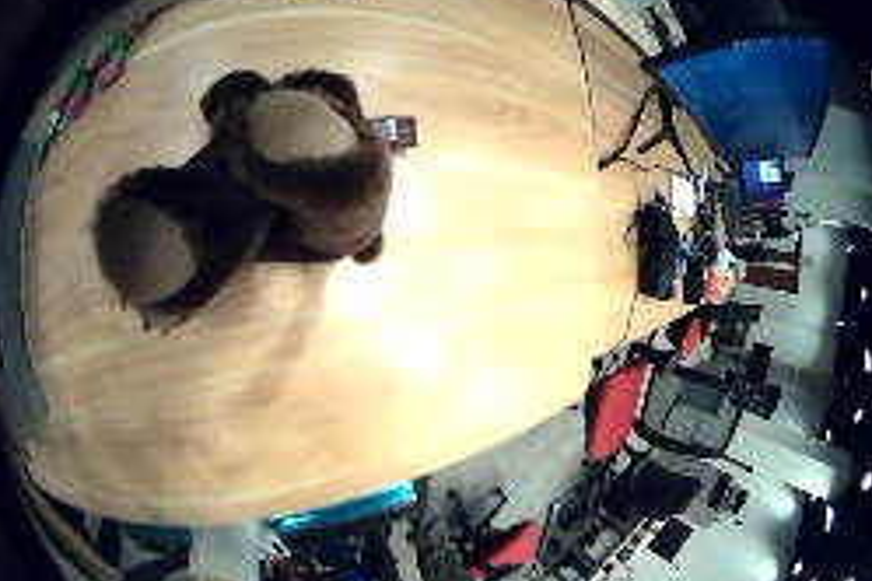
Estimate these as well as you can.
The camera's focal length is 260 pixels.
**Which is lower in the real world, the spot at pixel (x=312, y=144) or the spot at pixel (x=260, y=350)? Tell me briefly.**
The spot at pixel (x=260, y=350) is lower.

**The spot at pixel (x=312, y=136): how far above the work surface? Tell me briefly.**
It's 13.3 centimetres up.

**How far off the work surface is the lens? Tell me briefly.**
It's 22.0 centimetres up.

